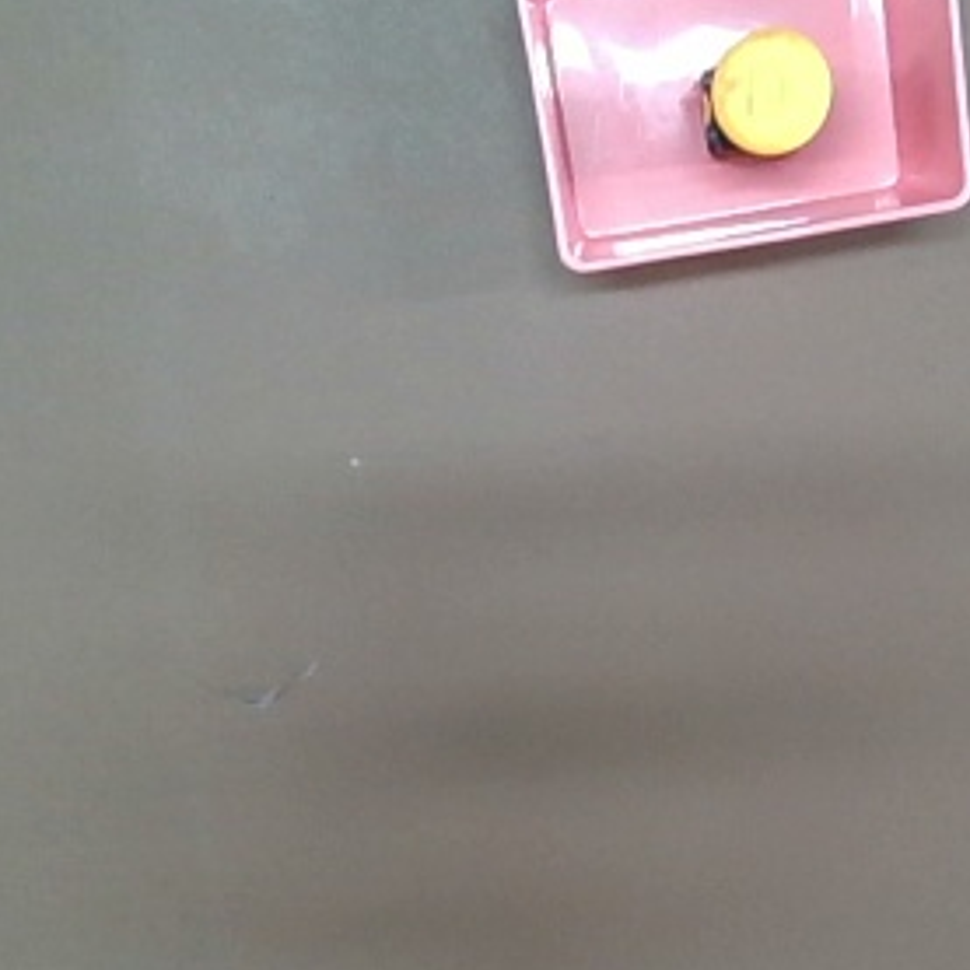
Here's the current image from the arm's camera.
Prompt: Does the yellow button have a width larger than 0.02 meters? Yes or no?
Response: Yes.

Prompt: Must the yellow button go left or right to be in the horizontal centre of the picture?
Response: Left.

